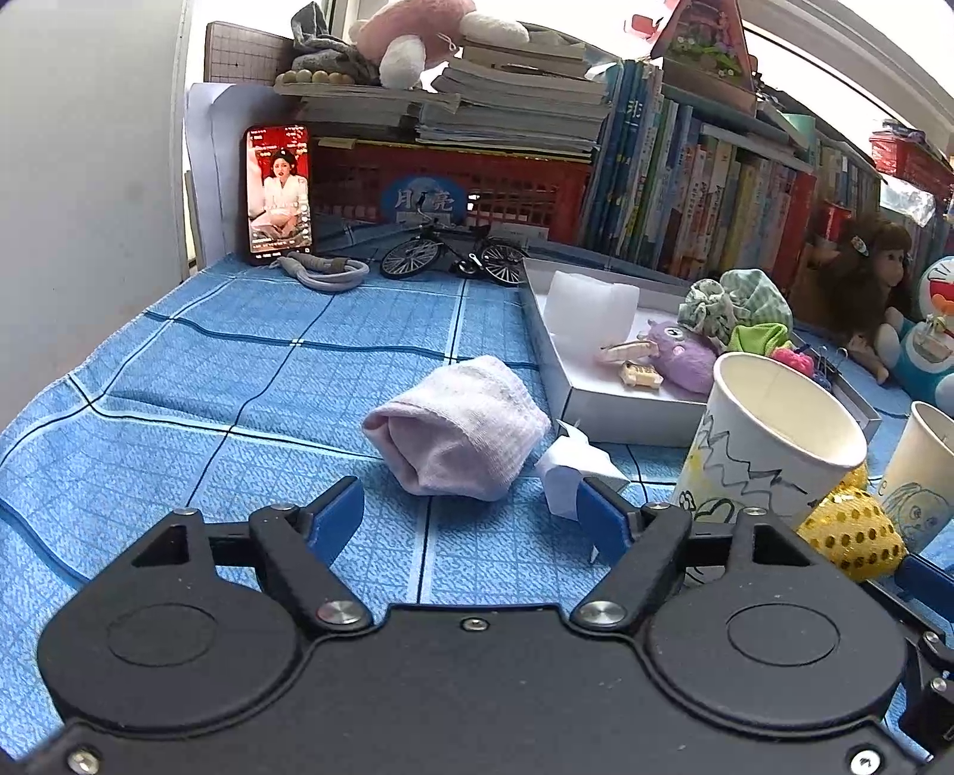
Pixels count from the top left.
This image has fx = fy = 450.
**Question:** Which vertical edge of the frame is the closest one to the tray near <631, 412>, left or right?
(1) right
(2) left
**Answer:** (1)

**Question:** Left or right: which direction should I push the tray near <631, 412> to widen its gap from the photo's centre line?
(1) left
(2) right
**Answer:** (2)

